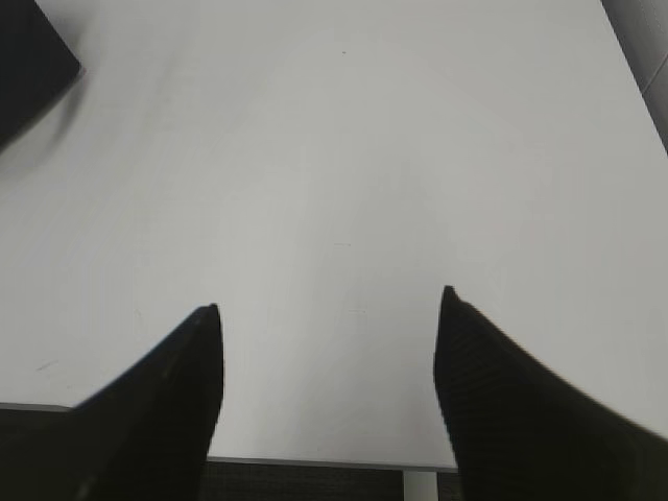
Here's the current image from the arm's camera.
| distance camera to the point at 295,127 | 461 mm. |
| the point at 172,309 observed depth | 360 mm. |
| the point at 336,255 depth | 388 mm. |
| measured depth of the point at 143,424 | 74 mm. |
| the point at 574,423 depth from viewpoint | 73 mm. |
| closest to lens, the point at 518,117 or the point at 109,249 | The point at 109,249. |
